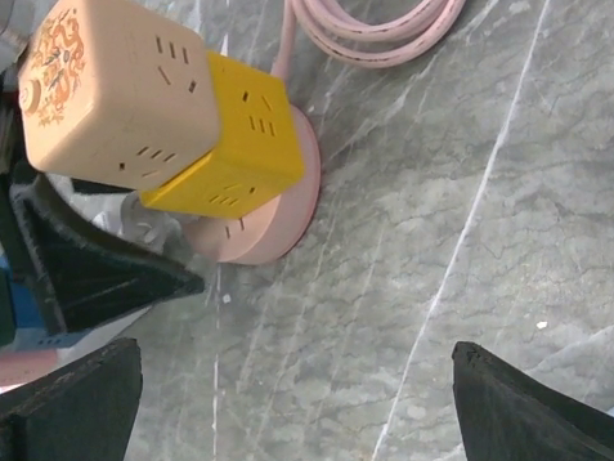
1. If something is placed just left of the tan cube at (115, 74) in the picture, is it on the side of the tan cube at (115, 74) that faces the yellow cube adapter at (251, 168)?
no
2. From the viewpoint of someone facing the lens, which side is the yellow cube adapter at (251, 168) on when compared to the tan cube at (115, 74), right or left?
left
